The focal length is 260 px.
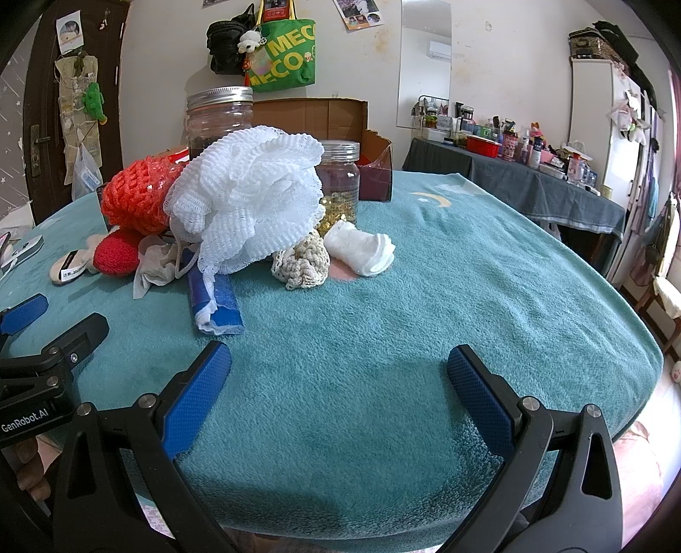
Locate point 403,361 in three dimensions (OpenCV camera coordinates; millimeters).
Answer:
(29, 40, 110)

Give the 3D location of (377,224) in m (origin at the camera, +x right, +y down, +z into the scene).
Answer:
(0.037, -0.044, 0.243)

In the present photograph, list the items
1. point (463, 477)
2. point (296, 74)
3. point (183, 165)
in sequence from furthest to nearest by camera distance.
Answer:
point (296, 74) → point (183, 165) → point (463, 477)

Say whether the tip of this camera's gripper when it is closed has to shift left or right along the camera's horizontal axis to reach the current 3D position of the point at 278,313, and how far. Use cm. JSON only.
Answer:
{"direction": "left", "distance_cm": 3.3}

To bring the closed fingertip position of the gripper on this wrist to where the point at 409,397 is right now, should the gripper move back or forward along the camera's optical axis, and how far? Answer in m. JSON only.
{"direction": "back", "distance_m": 0.035}

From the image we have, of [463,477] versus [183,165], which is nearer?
[463,477]

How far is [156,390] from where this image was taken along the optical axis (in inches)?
3.37

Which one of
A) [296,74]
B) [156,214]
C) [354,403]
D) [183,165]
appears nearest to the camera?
[354,403]

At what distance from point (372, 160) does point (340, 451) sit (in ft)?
1.307

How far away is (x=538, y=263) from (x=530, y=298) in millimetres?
72

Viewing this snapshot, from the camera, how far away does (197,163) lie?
0.124 metres

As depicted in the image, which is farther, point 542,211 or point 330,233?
point 542,211

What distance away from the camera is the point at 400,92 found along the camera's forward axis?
113.2cm

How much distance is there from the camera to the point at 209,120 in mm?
157

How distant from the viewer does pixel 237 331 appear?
12.0 centimetres

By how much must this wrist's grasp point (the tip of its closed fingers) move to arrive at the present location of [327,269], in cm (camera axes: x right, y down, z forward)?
(-0.7, -3.8, 2.9)

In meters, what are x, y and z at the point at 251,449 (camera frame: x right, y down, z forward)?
(-0.030, 0.062, 0.072)

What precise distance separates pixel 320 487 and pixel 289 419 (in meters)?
0.029

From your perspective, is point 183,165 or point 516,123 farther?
point 516,123

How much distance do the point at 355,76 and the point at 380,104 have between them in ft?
0.673

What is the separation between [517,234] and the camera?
0.250 m

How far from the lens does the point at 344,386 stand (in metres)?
0.099

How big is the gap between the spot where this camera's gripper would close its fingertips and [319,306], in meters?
0.024

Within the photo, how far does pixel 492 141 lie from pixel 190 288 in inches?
47.39

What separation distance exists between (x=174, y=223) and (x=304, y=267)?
0.277 ft

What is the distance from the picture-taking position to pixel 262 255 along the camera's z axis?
0.129 metres

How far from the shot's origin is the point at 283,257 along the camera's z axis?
153 millimetres
